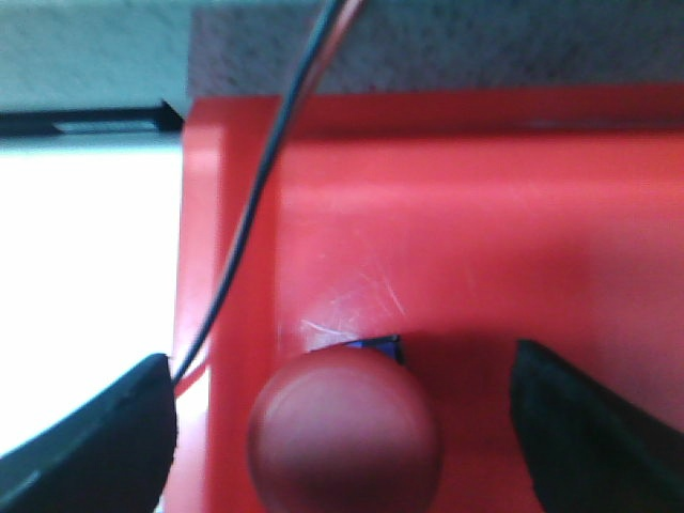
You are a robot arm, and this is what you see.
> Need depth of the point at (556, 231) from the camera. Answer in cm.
17.5 cm
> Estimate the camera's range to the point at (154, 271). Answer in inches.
7.4 in
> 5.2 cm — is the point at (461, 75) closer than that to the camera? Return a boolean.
false
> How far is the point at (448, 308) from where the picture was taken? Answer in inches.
6.9 in
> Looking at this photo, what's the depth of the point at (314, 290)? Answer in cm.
17.9 cm
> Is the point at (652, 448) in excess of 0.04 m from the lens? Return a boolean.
true
